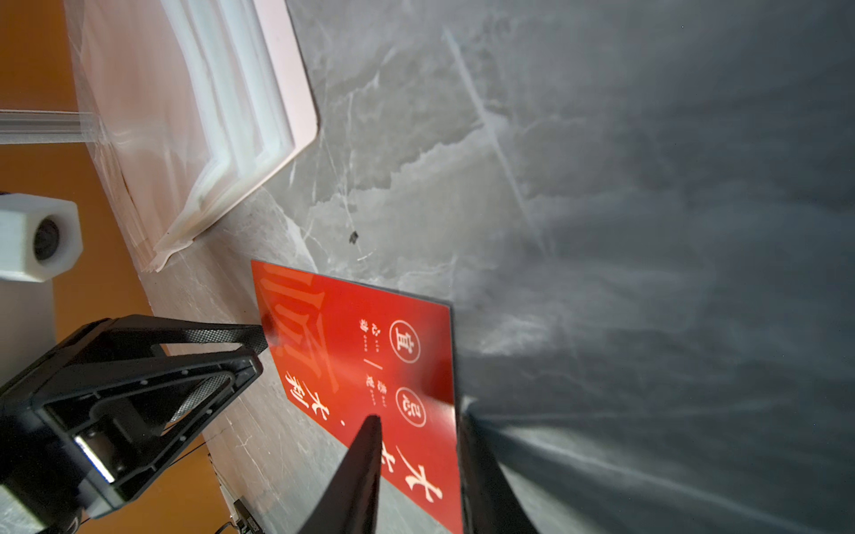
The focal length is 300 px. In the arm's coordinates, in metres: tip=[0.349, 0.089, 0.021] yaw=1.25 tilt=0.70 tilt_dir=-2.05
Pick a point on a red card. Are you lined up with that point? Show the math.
Red card: at (360, 343)
Where the gripper would land if it went straight down: (440, 410)
Offset right in the image ≈ -0.040 m
Offset up in the image ≈ 0.007 m
Image right, in the arm's axes = (cos(yaw), sin(yaw)) = (cos(1.25), sin(1.25)) = (0.315, 0.949)
Image up, in the arm's axes = (-sin(yaw), cos(yaw)) = (-0.949, 0.315)
Move = offset right × image right + offset up × image up = -0.040 × (0.315, 0.949) + 0.007 × (-0.949, 0.315) = (-0.019, -0.036) m
New position = tip + move = (0.349, 0.089) + (-0.019, -0.036) = (0.330, 0.053) m
Length of the move = √((-0.019)² + (-0.036)²) = 0.041 m
Lined up (within 0.02 m)? 0.041 ≥ 0.02, so no
